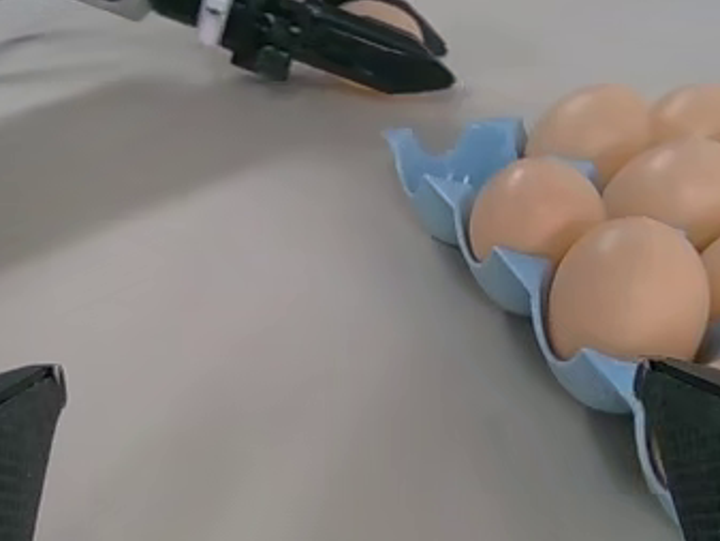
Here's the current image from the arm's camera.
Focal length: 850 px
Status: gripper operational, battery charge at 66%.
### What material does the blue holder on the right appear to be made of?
Apparently moulded plastic

### Which is farther away in this picture, the point at (48,202) or the point at (291,135)?
The point at (291,135) is the more distant one.

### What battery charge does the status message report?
66%

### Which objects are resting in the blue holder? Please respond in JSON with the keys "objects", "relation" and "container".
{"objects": "eggs", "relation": "in", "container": "blue holder"}

### The point at (624,302): more than 30cm from the lens or not?
No.

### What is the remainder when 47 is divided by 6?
The remainder is 5.

### From this vantage point, how far off is the point at (400,41)?
I'd estimate 38.6cm.

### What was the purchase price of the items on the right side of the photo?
Cannot be determined from the photo

### Is the point at (13,465) further back in the scene than the carton @ (443,163)?
No.

